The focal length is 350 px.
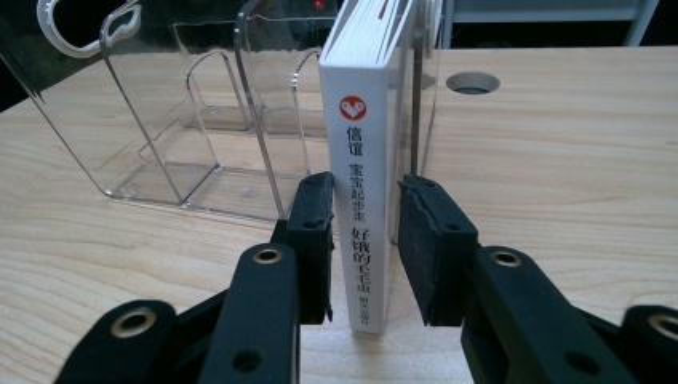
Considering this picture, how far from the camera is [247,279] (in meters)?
0.063

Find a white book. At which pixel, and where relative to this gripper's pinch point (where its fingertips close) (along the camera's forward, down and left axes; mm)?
(363, 199), offset (-16, -4, 2)

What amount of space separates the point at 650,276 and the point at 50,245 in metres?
0.363

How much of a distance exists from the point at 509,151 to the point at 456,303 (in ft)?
0.685

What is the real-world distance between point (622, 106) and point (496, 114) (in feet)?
0.319

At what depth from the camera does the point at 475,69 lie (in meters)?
0.356

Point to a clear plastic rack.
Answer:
(199, 120)

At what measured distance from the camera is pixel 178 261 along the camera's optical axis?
0.216m

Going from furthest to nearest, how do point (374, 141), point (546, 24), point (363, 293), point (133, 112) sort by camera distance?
point (546, 24)
point (133, 112)
point (363, 293)
point (374, 141)

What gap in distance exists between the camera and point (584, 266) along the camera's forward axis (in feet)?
0.588

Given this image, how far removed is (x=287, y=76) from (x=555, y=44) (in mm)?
1817

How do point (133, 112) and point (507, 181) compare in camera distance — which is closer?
point (133, 112)

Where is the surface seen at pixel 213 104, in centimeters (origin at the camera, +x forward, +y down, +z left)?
(37.1, -9.3, 13.4)

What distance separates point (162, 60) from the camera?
0.211 meters

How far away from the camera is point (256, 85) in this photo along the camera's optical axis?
166 mm

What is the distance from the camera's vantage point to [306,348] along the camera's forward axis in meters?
0.166

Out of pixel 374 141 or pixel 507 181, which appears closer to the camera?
pixel 374 141

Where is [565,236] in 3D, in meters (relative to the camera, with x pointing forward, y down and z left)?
(0.194, 0.025, -0.128)

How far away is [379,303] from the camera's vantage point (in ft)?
0.461
